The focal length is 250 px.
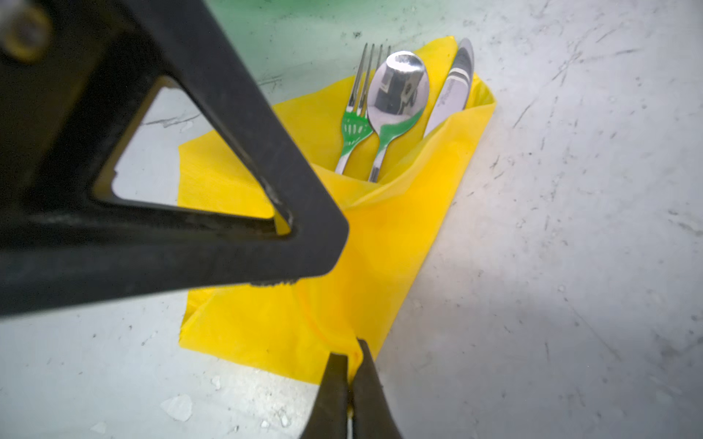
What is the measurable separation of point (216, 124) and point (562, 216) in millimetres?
152

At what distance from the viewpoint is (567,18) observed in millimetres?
153

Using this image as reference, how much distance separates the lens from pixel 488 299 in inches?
4.61

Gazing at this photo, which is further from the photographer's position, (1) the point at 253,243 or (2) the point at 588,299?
(2) the point at 588,299

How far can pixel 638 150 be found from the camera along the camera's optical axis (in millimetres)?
125

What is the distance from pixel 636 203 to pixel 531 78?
8.1 centimetres

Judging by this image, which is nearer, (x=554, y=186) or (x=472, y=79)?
(x=554, y=186)

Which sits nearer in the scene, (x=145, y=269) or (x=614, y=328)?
(x=145, y=269)

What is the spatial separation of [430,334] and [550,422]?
0.05 m

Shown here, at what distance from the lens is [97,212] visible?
60 millimetres

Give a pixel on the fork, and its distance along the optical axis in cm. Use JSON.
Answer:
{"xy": [359, 99], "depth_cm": 15.7}

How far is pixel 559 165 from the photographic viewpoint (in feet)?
0.42

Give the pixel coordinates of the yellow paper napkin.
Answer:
(380,247)

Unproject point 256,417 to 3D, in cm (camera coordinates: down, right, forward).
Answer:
(9.2, -4.4, 11.9)

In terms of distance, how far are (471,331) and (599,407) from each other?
2.05 inches

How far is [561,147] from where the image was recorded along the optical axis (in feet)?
0.43

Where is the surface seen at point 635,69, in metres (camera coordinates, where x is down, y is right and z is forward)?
(-0.074, 0.160, 0.137)

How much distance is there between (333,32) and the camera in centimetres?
18.1

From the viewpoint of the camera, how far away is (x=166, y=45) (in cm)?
3.7
